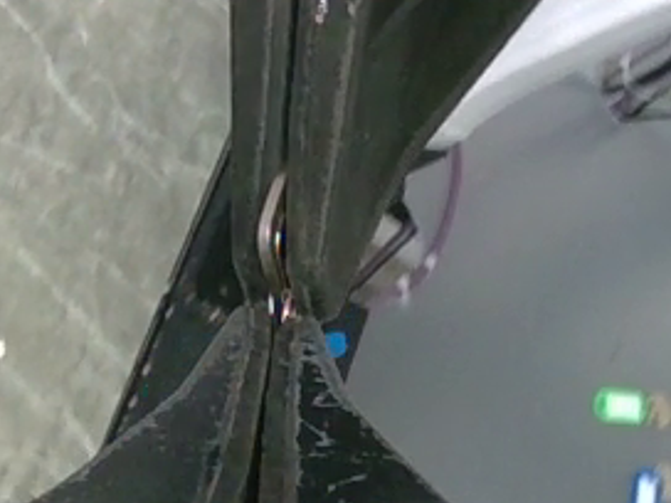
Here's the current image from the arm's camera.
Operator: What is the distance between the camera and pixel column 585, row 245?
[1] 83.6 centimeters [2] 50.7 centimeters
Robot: 1
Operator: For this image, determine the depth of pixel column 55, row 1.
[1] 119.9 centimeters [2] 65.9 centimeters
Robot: 2
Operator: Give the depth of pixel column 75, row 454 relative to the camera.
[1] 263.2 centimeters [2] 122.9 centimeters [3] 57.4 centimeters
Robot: 3
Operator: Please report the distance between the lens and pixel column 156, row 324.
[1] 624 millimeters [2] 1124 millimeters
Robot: 1
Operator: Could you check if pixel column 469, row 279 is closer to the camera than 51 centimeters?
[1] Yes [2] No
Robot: 2
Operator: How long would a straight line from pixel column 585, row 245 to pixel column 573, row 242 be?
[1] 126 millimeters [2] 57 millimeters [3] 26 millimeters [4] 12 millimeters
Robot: 4
